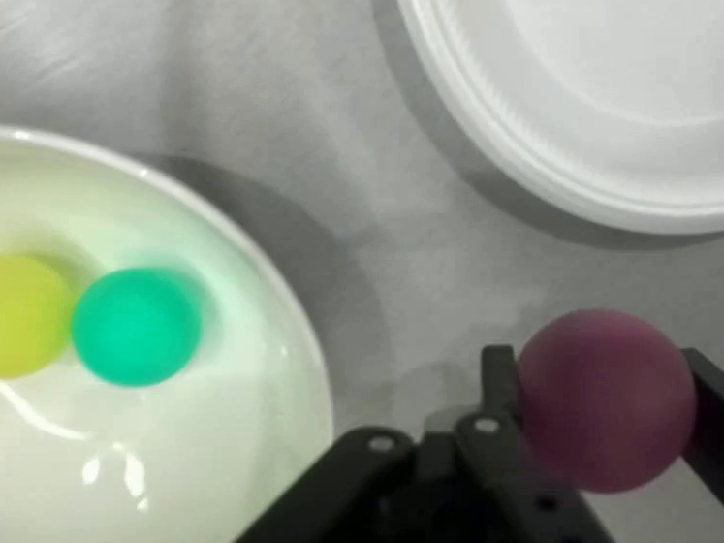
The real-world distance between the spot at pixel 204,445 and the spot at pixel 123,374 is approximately 43 millimetres.
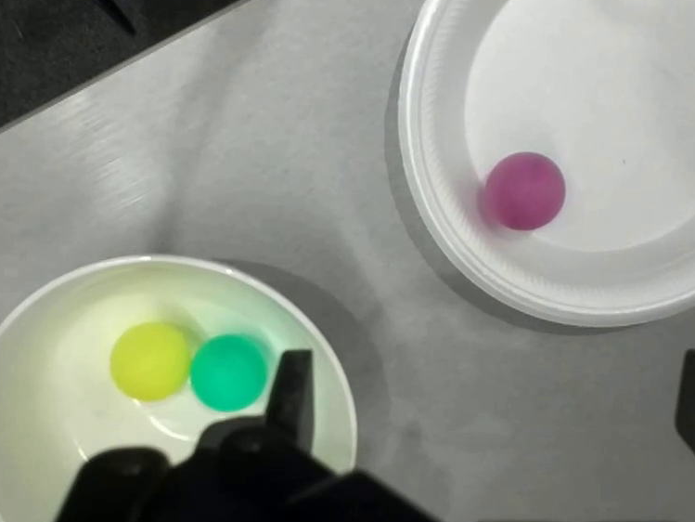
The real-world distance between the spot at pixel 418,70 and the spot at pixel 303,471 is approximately 259 millimetres.
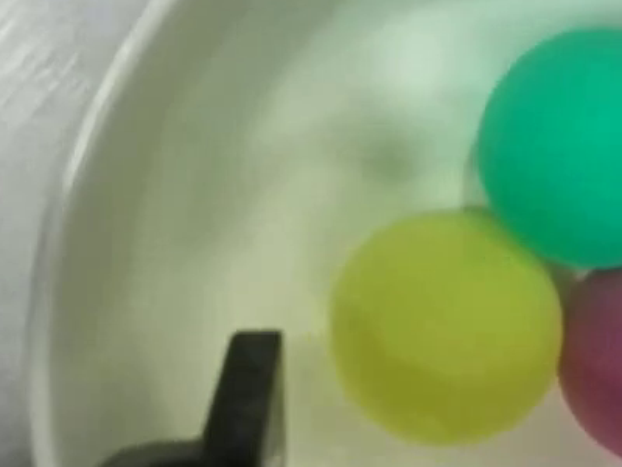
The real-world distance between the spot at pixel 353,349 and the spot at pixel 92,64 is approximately 77 millimetres.
